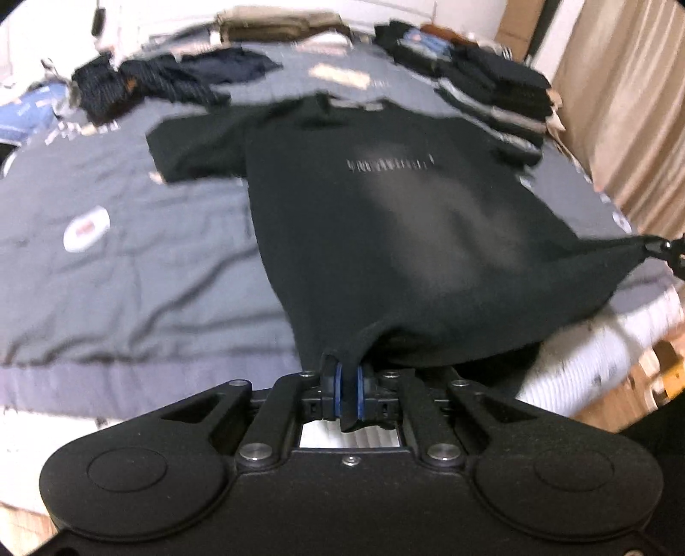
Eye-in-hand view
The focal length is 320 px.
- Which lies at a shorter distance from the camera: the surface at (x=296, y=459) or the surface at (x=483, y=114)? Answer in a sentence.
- Pretty sure it's the surface at (x=296, y=459).
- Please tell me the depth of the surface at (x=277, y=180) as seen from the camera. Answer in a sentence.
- The surface at (x=277, y=180) sits about 37.8 cm away.
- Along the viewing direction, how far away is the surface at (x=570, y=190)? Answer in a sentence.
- The camera is 65.3 cm from the surface at (x=570, y=190).
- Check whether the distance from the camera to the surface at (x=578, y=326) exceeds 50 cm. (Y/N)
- N
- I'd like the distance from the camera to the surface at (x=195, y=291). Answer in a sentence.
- I'd say 27.1 cm.
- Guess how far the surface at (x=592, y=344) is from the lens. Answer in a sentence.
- The camera is 34.6 cm from the surface at (x=592, y=344).
